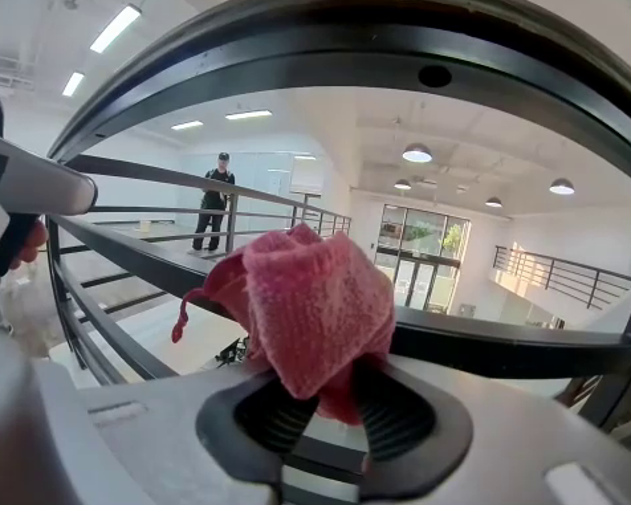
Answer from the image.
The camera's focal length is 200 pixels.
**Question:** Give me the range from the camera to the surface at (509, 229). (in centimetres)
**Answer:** around 493.8 centimetres

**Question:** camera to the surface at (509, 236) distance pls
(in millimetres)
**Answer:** around 4899 millimetres

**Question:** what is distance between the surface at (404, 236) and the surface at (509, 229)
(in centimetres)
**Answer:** around 381.8 centimetres

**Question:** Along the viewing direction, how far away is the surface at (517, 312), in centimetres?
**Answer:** around 540.2 centimetres

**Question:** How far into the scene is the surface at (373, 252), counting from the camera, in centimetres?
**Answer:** around 701.9 centimetres

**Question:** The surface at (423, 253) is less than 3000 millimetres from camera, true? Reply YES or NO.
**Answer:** NO

